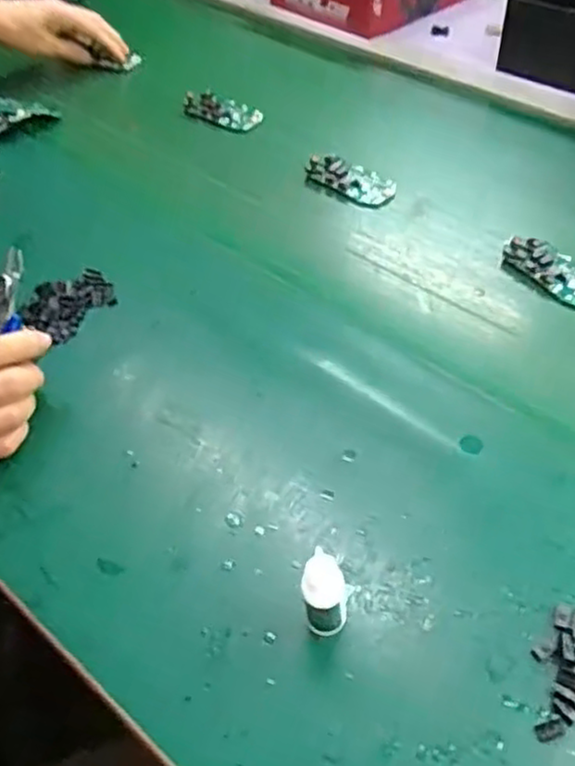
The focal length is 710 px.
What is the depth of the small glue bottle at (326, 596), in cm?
37.2
